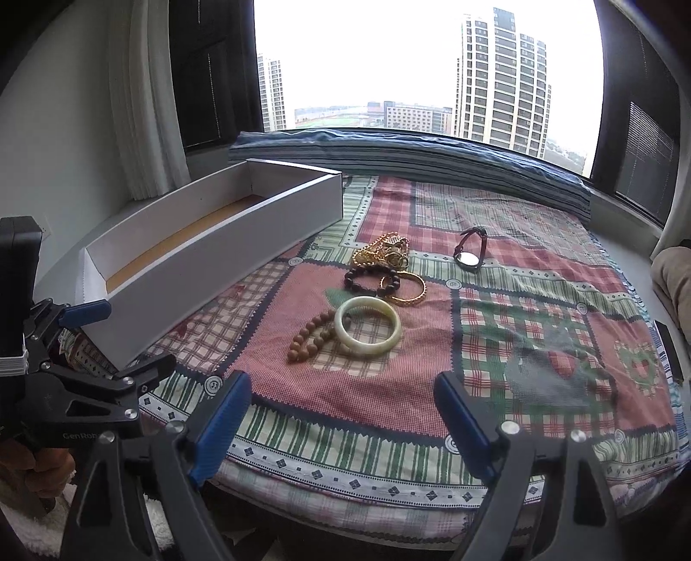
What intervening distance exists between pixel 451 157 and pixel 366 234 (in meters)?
0.396

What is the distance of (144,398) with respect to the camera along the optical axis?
218 millimetres

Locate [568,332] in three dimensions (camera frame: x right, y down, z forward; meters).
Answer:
(0.332, 0.049, 0.280)

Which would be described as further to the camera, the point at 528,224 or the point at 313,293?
the point at 528,224

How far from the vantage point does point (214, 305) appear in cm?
35.1

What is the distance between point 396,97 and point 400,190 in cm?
41.0

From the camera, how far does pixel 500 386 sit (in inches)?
9.38

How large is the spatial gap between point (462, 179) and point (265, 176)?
0.524 meters

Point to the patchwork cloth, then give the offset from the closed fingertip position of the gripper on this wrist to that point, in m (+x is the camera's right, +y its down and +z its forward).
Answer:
(497, 345), offset (0.189, 0.021, 0.151)

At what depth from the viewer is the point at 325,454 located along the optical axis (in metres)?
0.206

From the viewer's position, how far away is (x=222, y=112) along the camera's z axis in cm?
79.4

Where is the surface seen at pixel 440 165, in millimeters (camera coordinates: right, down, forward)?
(274, -369, 631)

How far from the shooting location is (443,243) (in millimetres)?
445

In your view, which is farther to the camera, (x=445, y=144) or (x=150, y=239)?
(x=445, y=144)

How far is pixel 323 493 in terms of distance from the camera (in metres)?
0.179

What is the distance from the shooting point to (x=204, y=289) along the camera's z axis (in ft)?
1.122

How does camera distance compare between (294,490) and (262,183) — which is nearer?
(294,490)

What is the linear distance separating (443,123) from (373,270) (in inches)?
26.87
